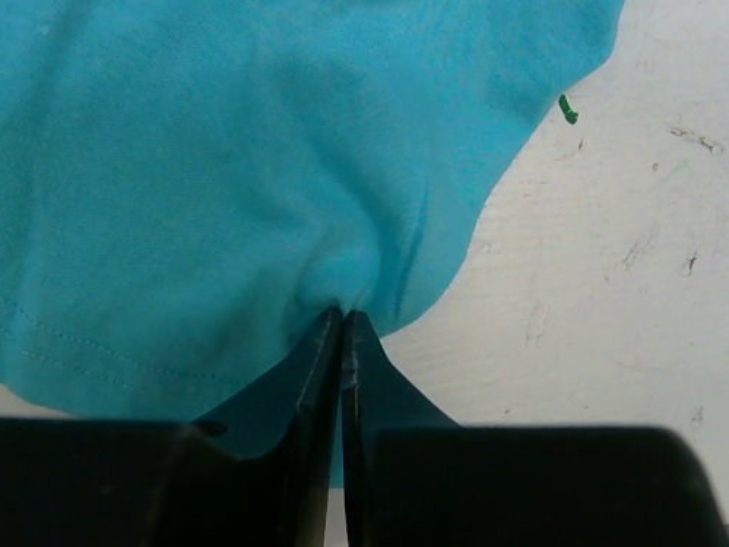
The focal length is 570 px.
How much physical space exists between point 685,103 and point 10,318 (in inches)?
6.94

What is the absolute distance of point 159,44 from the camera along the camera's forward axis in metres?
0.12

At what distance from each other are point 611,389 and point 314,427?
0.13m

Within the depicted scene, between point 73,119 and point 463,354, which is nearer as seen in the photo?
point 73,119

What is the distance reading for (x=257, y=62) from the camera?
0.12 meters

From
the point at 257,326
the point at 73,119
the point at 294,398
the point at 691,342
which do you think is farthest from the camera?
the point at 691,342

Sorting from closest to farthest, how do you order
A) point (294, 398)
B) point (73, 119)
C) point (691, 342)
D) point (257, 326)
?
point (294, 398) → point (73, 119) → point (257, 326) → point (691, 342)

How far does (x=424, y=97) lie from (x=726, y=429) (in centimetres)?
15.4

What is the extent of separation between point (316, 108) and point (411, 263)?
4.4 cm

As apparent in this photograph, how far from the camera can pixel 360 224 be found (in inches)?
5.52

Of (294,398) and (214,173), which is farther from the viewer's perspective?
(214,173)

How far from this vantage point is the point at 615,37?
13.3 cm

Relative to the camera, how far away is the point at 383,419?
83 millimetres

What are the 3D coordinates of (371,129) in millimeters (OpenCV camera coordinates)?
(2, -33, 130)

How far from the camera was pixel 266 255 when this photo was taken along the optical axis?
0.14 meters

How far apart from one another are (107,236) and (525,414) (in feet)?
0.41

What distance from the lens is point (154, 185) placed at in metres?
0.13

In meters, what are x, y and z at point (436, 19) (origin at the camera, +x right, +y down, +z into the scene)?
(0.016, -0.057, 0.128)

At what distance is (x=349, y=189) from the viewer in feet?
0.45

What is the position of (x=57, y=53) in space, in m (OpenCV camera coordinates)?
(-0.062, -0.045, 0.115)

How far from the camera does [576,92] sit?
143 millimetres

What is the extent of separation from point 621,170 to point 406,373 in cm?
8.0
